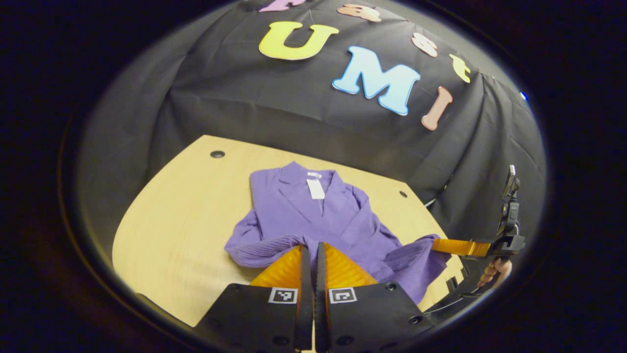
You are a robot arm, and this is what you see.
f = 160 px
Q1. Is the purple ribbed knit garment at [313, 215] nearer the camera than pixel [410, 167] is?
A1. Yep

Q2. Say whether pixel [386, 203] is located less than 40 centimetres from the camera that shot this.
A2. Nope

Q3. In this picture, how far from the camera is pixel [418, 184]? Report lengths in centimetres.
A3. ~91.4 centimetres

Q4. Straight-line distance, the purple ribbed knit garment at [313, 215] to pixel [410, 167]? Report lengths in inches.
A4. ~29.8 inches

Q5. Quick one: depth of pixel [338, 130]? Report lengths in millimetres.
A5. ~724 millimetres

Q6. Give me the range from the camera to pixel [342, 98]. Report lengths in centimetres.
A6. ~63.3 centimetres

